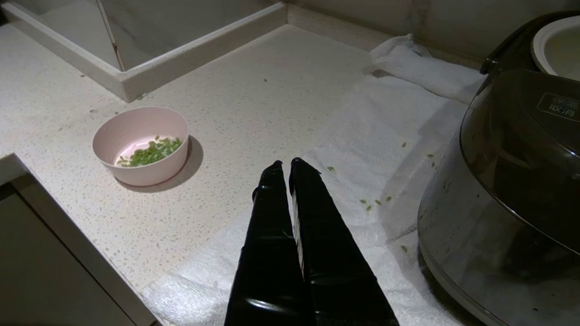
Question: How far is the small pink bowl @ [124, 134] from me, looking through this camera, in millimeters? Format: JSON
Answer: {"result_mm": 453}

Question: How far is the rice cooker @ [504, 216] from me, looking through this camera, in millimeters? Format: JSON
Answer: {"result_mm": 192}

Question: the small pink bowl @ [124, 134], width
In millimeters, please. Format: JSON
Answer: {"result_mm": 120}

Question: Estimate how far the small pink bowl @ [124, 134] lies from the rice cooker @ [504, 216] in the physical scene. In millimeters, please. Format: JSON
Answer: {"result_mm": 433}

